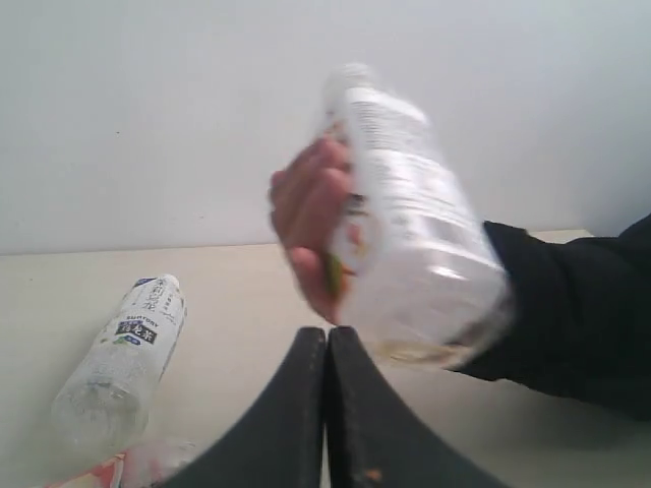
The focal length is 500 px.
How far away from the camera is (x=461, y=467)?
0.065m

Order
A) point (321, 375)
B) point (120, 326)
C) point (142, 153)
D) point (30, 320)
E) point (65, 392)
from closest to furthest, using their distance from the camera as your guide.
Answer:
point (321, 375), point (65, 392), point (120, 326), point (30, 320), point (142, 153)

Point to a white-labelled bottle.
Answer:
[417, 235]

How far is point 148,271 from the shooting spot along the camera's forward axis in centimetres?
63.0

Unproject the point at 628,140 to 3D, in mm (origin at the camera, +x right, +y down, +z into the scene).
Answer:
(387, -106, 645)

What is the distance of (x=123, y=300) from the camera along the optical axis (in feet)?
1.562

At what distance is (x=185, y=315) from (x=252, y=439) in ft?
1.509

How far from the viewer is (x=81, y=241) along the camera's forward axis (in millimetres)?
677

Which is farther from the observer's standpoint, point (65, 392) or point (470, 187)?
point (470, 187)

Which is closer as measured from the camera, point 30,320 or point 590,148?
point 30,320

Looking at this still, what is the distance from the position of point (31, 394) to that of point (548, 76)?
626 mm

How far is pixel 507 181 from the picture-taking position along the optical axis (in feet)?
2.183

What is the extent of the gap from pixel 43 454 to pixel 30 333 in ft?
0.580

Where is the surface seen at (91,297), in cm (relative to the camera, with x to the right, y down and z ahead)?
(-26.6, 8.4, 57.7)

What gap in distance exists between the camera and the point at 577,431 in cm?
38.9

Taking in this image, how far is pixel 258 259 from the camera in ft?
2.145

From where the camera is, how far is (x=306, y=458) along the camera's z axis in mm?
67

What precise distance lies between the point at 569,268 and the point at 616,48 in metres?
0.393
